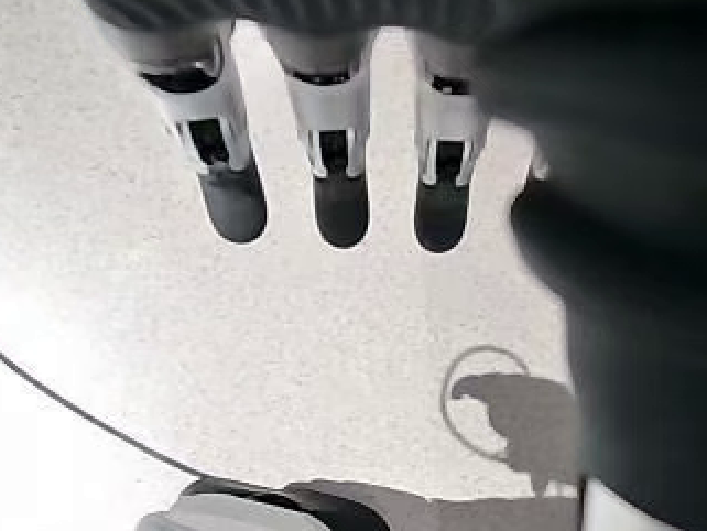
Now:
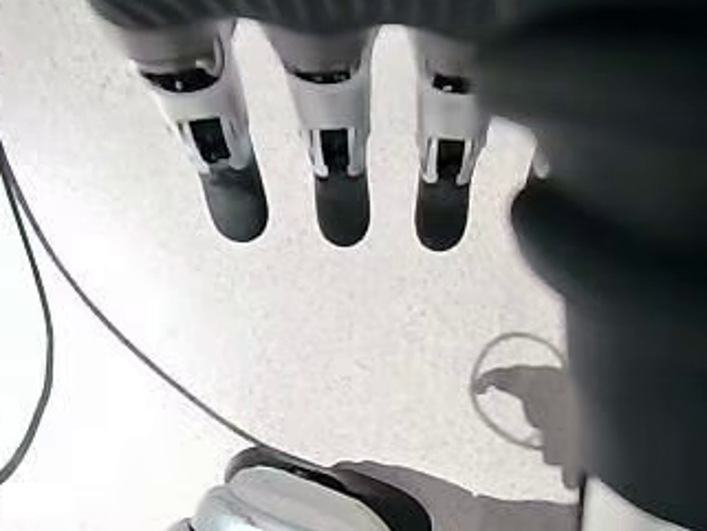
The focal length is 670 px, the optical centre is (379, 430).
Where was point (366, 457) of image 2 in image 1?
[317, 474]
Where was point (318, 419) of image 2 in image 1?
[261, 442]
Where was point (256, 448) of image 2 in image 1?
[202, 480]
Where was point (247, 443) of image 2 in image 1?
[190, 476]
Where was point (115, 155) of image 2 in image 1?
[14, 209]
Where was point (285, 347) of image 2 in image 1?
[217, 375]
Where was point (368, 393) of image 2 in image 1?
[308, 409]
